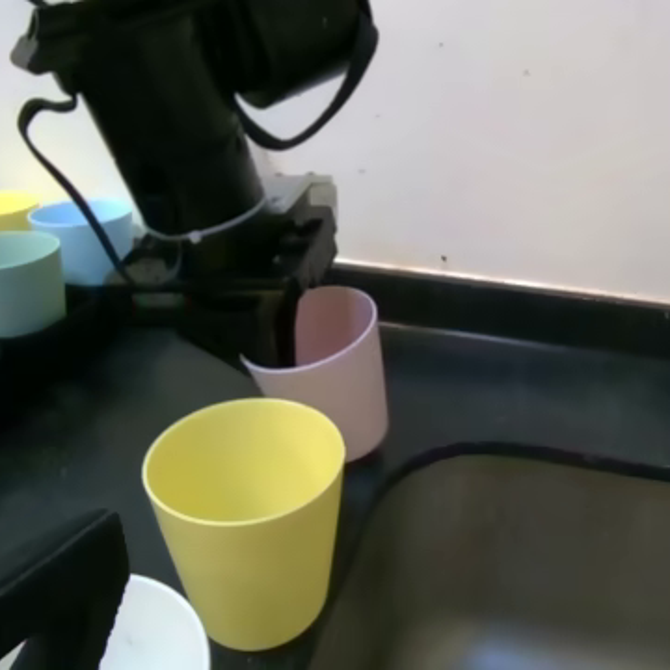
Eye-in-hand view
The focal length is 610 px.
If the pink cup at x=332, y=382 and the blue cup at x=114, y=207 were swept rightward together in the camera's view, which of the pink cup at x=332, y=382 or the blue cup at x=114, y=207 would be at the back, liable to be bumped from behind?
the blue cup
If someone said the blue cup at x=114, y=207 is to the right of the yellow cup at x=241, y=473 in this photo, would they be wrong?
yes
If the image is read out row by row starting from the top, is the yellow cup at x=241, y=473 reached after the blue cup at x=114, y=207?
yes
